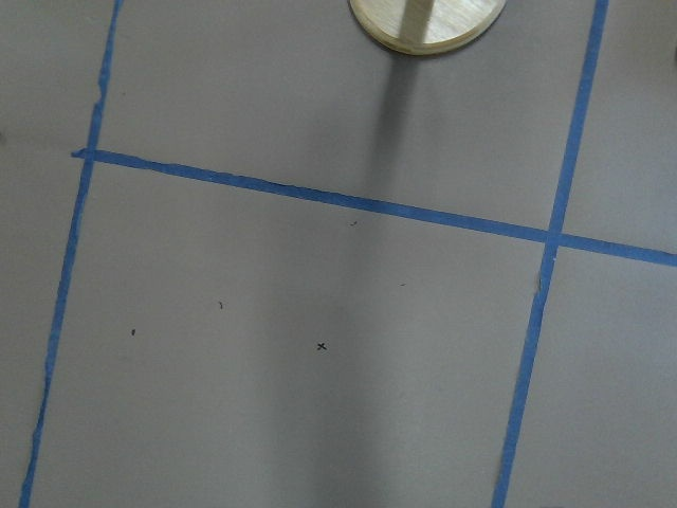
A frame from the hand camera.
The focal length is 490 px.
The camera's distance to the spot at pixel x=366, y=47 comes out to 0.407 m.
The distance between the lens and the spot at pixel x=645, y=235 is 0.384 m.
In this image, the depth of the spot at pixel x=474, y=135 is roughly 0.398 m.
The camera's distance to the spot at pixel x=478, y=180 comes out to 0.397 m.
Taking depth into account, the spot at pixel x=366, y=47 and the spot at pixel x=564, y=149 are 0.181 m apart.
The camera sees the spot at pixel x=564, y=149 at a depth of 0.390 m.
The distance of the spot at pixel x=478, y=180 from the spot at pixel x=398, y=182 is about 0.065 m.
